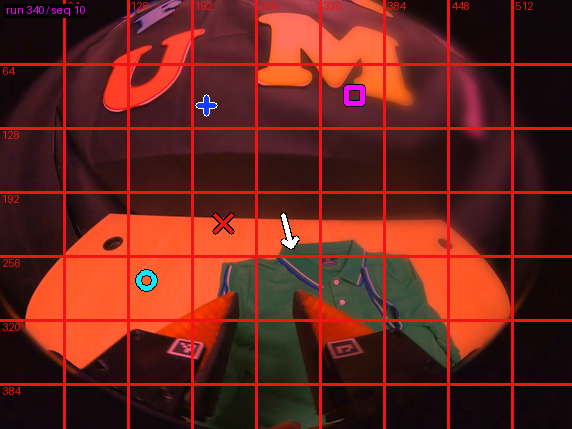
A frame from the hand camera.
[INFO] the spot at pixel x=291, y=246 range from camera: 0.32 m
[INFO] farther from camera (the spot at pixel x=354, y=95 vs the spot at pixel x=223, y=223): The spot at pixel x=223, y=223
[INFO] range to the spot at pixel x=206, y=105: 0.28 m
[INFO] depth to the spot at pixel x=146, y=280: 0.22 m
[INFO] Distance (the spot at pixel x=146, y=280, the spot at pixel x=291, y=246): 0.25 m
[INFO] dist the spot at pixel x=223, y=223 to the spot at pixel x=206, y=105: 0.28 m
